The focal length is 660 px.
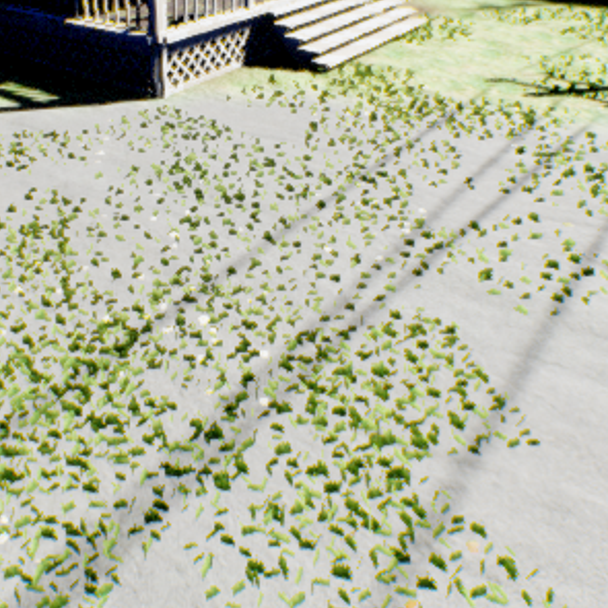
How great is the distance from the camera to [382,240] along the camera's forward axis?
7.31 meters

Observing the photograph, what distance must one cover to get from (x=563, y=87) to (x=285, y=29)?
16.5ft

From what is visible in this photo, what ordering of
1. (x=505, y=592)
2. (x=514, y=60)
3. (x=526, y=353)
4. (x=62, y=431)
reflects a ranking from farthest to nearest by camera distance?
(x=514, y=60), (x=526, y=353), (x=62, y=431), (x=505, y=592)

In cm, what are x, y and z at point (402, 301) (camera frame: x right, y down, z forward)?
(88, -8, 645)

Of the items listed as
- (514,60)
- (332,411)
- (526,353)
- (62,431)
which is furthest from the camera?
(514,60)

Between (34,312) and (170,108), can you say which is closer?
(34,312)

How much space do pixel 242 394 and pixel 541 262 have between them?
142 inches

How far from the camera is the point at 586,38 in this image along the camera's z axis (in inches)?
568

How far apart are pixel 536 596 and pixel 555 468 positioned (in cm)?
99

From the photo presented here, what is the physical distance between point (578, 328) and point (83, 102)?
803cm

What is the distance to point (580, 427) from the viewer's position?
5.39m

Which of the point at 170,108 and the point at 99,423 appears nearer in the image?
the point at 99,423

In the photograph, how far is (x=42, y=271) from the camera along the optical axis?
634cm

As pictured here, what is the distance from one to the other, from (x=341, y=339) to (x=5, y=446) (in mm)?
2800

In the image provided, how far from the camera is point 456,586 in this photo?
4.31m

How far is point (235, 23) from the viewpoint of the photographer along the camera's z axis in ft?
37.8

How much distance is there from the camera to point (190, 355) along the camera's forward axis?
5.55m

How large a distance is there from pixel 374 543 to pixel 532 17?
15331 millimetres

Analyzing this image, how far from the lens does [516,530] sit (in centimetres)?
465

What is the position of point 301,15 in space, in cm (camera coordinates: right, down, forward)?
(-3, -581, 1258)

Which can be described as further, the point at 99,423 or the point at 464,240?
the point at 464,240

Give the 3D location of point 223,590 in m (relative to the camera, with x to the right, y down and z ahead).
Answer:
(-0.50, 1.58, 4.12)

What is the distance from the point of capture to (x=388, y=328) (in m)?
6.04
